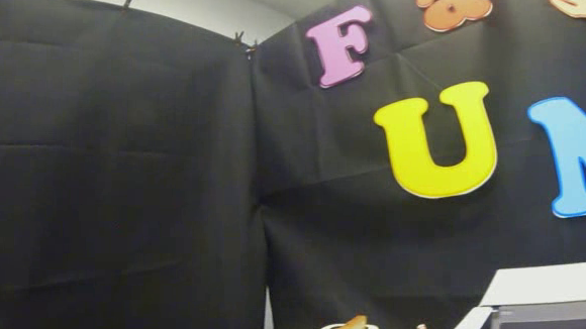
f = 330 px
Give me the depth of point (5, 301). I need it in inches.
17.5 in
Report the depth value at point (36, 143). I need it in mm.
627 mm
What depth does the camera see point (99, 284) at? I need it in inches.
24.6 in
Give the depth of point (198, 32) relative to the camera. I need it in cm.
117.1 cm
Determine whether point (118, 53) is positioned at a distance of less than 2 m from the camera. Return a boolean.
true
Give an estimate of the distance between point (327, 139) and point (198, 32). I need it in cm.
70.7 cm
